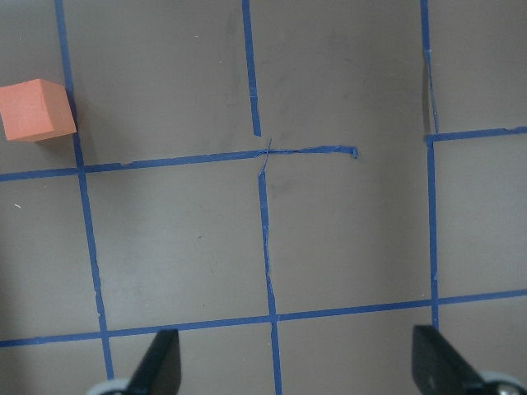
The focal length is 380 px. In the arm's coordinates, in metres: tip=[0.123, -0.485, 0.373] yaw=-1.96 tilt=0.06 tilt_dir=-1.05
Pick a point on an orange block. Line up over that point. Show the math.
Orange block: pixel (35, 110)
Going straight down, the gripper lands at: (266, 224)
Error right in the picture ≈ -0.273 m
Error up in the picture ≈ 0.151 m
Picture right, in the arm's axes = (cos(yaw), sin(yaw)) = (cos(-1.96), sin(-1.96)) = (-0.379, -0.925)
Picture up, in the arm's axes = (-sin(yaw), cos(yaw)) = (0.925, -0.379)
Move = error right · picture right + error up · picture up = -0.273 · (-0.379, -0.925) + 0.151 · (0.925, -0.379) = (0.243, 0.195) m
Target = tip + move = (0.123, -0.485) + (0.243, 0.195) = (0.366, -0.290) m
Distance to move = √(0.243² + 0.195²) = 0.312 m
Lined up already (within 0.02 m)? 0.312 ≥ 0.02, so no
